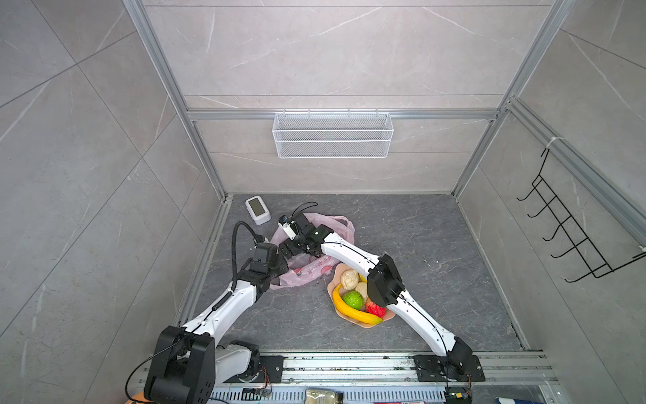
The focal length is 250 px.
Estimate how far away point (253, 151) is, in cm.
107.7
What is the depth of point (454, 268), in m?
0.980
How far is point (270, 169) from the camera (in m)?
1.151
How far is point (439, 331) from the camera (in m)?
0.668
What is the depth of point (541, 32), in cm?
74.8
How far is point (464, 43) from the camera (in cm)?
77.3
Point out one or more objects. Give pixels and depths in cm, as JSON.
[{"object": "white wire mesh basket", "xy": [293, 138], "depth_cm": 90.1}, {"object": "small white digital clock", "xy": [258, 210], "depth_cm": 110.4}, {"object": "black wire hook rack", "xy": [599, 267], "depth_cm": 59.2}]
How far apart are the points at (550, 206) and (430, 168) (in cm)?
48.9
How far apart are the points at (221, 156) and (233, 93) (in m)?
0.306
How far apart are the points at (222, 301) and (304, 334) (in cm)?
39.4
